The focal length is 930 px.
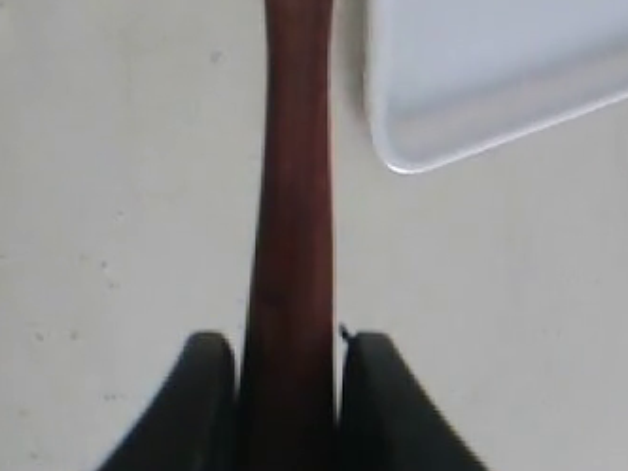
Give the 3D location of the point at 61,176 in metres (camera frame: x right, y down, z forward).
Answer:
(-0.081, -0.019, 0.296)

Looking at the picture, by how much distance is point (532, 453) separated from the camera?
0.56 meters

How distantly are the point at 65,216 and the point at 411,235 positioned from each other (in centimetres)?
16.5

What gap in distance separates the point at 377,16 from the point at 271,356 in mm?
257

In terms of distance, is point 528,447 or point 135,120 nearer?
point 135,120

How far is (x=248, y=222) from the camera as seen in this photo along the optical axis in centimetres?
35.1

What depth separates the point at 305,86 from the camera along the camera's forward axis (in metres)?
0.11

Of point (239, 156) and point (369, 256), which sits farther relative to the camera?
point (369, 256)

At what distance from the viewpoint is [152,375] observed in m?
0.35

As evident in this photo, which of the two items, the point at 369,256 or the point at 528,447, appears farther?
the point at 528,447

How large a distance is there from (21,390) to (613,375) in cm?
38.2

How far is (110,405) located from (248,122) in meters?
0.12

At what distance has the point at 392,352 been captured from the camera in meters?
0.11

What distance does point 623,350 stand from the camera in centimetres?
57.3

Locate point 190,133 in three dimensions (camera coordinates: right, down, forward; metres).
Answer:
(-0.043, -0.035, 0.319)

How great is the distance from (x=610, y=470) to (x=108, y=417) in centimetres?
39.5

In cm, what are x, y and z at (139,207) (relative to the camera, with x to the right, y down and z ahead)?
(-6.0, -1.0, 31.9)

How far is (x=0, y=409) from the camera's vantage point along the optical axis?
31.9 centimetres

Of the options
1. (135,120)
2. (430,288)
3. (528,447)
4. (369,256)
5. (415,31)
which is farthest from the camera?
(528,447)

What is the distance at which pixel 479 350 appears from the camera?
48.1 centimetres

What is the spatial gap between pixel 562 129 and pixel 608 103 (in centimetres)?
2.4

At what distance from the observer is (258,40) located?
321mm

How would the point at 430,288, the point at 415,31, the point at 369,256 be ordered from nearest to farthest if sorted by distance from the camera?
1. the point at 415,31
2. the point at 369,256
3. the point at 430,288
